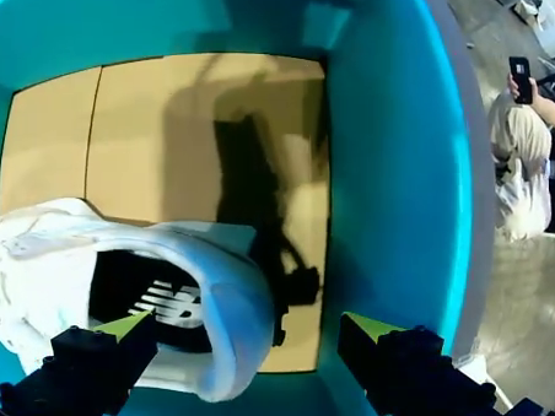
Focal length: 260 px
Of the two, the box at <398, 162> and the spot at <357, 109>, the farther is the spot at <357, 109>.
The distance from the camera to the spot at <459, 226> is 7.4 cm.
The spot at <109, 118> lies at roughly 18.7 cm from the camera.
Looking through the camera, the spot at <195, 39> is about 17.7 cm away.
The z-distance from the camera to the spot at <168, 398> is 14.0 cm.
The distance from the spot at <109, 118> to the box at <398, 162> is 22.6 cm.
